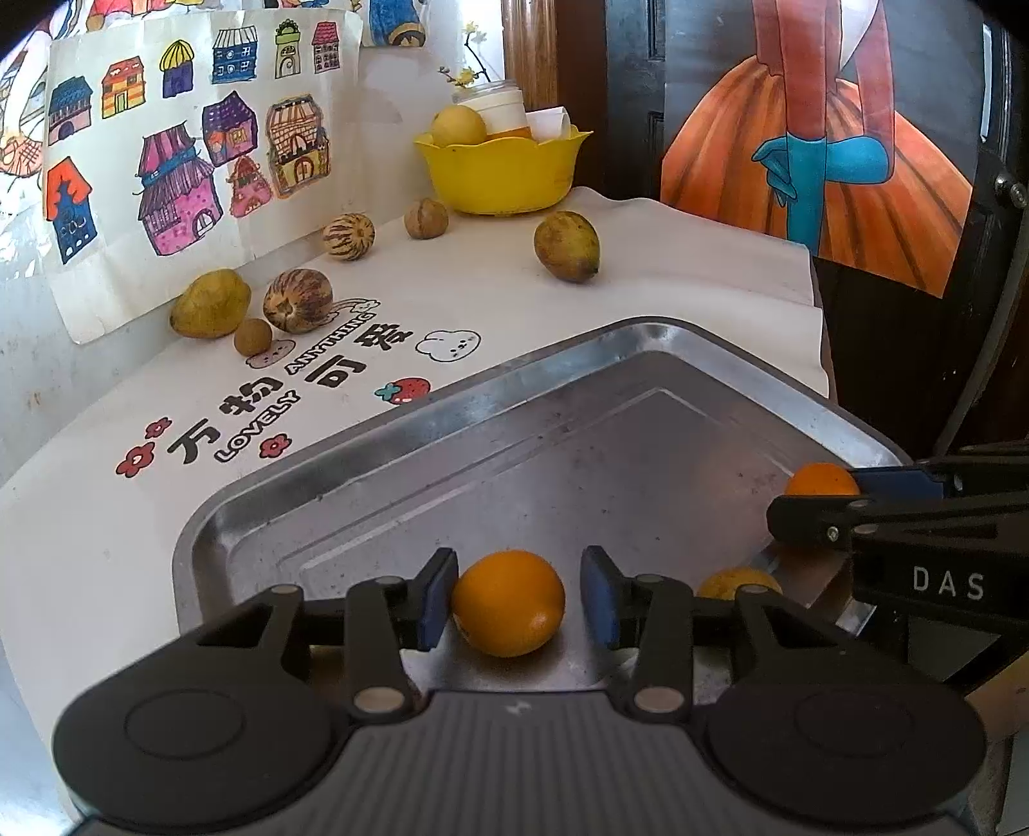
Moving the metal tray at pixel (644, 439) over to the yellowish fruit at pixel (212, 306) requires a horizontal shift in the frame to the left.
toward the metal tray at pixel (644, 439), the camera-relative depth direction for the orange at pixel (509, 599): farther
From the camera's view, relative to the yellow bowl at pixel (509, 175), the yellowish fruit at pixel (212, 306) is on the left.
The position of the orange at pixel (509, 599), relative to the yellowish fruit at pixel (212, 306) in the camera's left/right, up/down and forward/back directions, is 23.7 centimeters right, 15.2 centimeters down and 17.9 centimeters back.
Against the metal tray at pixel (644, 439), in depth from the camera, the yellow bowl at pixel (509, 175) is farther.
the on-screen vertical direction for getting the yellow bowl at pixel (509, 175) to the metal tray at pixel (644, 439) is down
